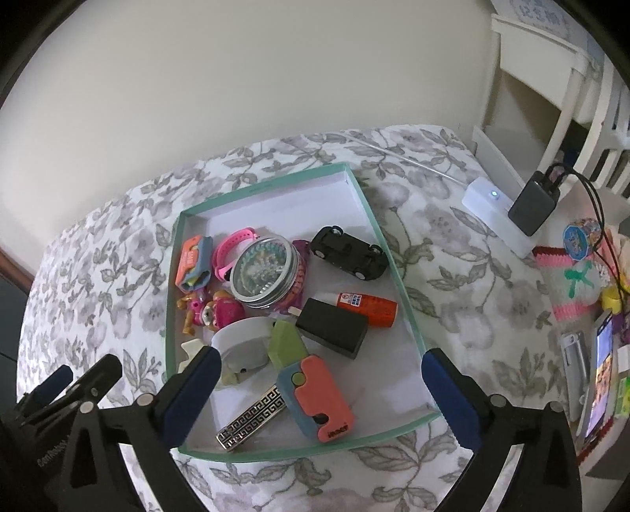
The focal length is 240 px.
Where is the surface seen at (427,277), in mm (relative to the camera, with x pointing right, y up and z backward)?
(111, 0, -233)

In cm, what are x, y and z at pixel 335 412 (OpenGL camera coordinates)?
(1.2, -10.2, -16.3)

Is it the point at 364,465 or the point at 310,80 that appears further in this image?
the point at 310,80

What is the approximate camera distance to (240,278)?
220mm

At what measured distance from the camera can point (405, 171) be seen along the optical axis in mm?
306

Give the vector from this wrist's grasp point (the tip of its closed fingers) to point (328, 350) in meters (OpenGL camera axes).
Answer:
(0.007, -0.029, -0.081)

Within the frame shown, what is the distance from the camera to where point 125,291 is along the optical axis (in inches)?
10.88

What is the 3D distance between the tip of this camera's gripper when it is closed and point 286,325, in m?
0.059

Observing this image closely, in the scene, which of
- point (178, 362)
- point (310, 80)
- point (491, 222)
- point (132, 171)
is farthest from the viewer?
point (132, 171)

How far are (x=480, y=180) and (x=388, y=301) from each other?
0.218 metres

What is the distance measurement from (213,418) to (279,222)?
230mm

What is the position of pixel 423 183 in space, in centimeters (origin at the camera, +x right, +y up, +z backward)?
(14.1, 12.8, -29.3)

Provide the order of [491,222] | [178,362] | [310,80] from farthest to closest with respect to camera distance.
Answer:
[310,80] > [491,222] > [178,362]

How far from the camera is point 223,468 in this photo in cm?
16.6

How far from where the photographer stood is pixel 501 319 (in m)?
0.199

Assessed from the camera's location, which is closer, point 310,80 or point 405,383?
point 405,383

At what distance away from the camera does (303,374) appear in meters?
0.170

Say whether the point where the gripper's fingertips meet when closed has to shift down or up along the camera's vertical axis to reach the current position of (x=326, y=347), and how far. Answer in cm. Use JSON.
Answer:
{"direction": "down", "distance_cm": 2.3}

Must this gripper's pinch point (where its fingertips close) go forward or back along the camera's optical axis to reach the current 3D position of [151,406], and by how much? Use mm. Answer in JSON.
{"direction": "back", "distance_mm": 70}

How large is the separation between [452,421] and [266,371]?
172 millimetres

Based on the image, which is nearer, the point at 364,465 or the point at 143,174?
the point at 364,465

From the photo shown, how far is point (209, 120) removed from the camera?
1.122 feet

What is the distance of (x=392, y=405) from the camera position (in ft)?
0.594

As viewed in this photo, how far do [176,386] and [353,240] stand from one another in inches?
7.74

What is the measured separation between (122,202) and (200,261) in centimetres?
37.9

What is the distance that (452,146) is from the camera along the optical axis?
0.331m

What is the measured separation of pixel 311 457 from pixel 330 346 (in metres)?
0.104
